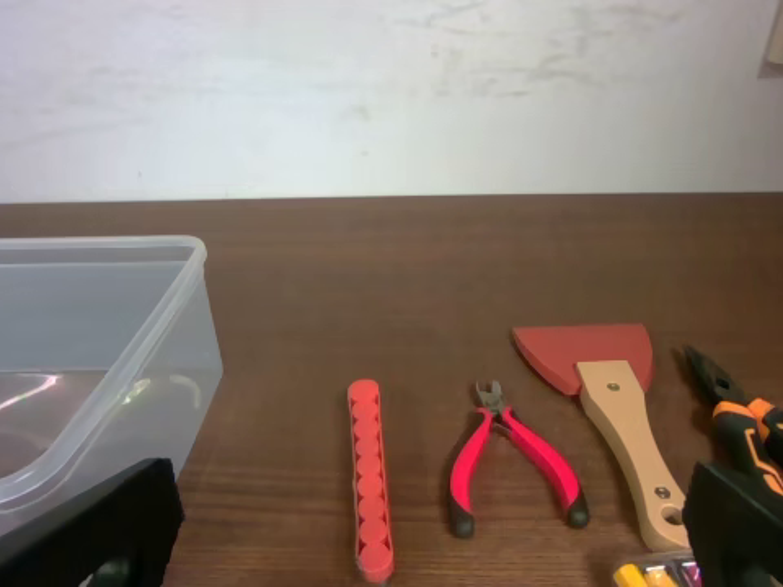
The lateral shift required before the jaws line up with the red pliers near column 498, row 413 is 4.2 centimetres right.
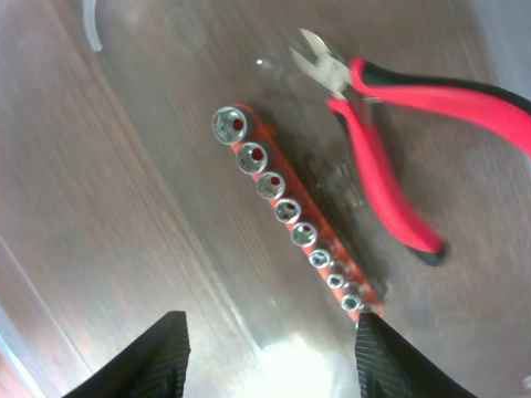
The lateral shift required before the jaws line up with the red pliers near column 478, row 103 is 8.7 centimetres right.
